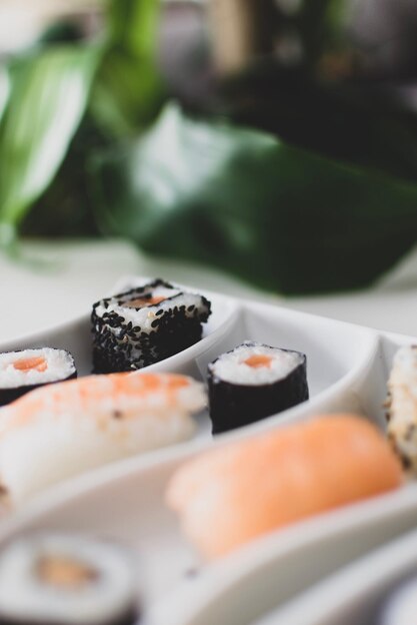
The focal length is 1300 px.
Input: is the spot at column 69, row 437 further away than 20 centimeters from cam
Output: yes
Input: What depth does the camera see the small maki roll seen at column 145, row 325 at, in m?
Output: I'd estimate 0.406 meters.
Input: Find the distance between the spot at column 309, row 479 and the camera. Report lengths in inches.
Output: The spot at column 309, row 479 sits about 11.8 inches away.
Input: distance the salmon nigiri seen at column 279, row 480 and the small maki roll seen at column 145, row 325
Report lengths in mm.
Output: Looks like 119 millimeters.
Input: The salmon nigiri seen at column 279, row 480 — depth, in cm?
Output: Roughly 29.8 centimeters.
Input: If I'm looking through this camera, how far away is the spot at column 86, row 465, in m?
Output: It's about 0.332 meters away.
